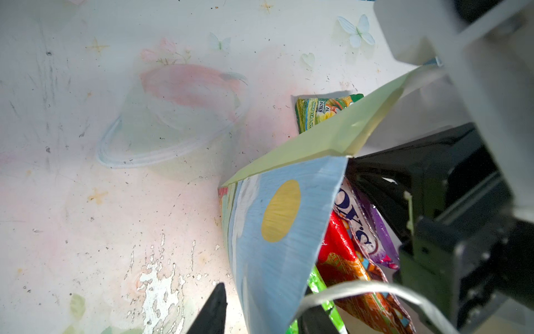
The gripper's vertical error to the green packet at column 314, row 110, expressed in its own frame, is 1.5 inches up.
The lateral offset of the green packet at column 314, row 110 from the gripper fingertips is 3.8 inches right.
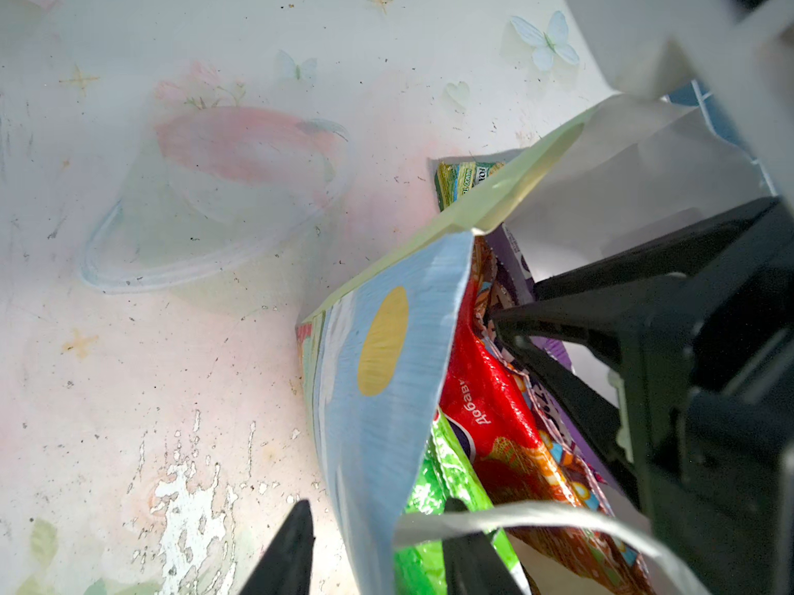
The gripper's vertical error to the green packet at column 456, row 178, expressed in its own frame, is 1.4 inches up.
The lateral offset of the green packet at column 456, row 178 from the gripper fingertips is 3.3 inches right.
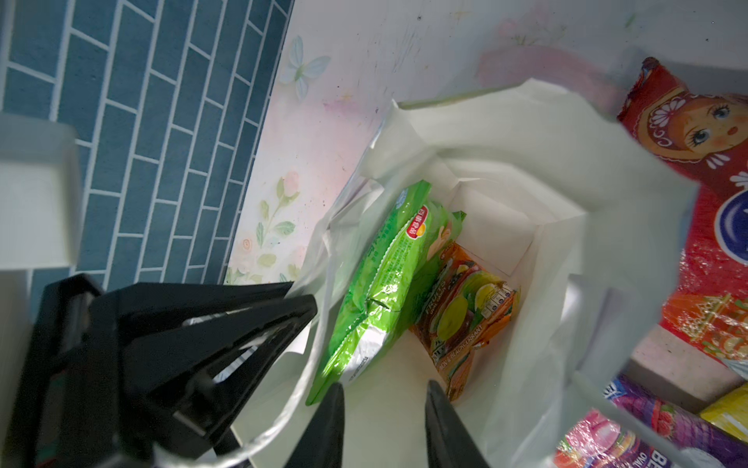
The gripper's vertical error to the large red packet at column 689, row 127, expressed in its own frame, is 2.8 inches up.
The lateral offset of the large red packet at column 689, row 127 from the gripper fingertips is 10.3 inches right.
